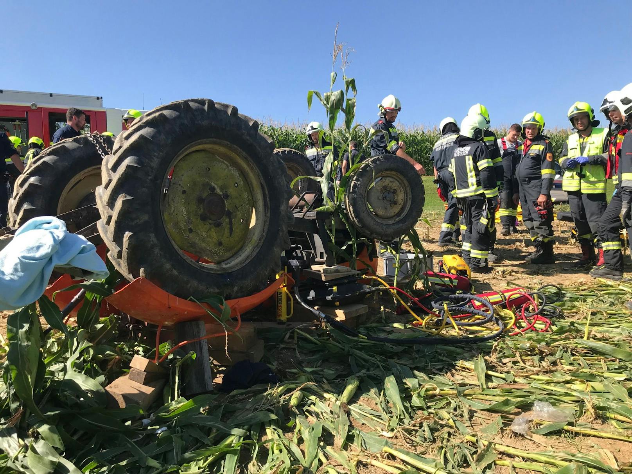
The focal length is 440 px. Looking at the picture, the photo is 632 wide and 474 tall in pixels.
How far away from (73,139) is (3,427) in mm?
2278

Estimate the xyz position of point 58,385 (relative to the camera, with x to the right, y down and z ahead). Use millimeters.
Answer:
(-1262, 728, 2131)

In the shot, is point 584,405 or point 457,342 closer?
point 584,405

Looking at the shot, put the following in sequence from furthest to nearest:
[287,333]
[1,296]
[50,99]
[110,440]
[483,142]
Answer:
[50,99] > [483,142] > [287,333] > [110,440] > [1,296]

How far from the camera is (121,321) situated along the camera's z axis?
10.2 feet

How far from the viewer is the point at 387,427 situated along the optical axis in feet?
7.74

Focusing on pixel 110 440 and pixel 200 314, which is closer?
pixel 110 440

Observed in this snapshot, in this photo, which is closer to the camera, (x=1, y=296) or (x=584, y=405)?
(x=1, y=296)

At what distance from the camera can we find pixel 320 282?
12.9ft

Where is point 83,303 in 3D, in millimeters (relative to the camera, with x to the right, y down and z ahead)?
(-1369, 392, 2561)

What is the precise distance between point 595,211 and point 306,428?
592 cm

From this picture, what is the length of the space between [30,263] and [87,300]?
0.86 meters

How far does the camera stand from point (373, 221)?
4320 millimetres

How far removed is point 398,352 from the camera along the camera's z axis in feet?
11.1

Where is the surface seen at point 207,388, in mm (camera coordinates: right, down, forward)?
(-654, 910, 2615)

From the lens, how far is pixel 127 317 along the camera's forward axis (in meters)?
3.12

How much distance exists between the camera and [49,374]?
2262 mm

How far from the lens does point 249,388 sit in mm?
2697

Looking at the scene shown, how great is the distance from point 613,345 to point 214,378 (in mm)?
3054

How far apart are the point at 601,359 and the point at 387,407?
1.78 m

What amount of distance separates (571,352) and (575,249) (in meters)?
5.78

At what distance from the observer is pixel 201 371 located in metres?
2.62

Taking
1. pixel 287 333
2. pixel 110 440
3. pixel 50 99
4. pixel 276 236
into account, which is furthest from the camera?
pixel 50 99
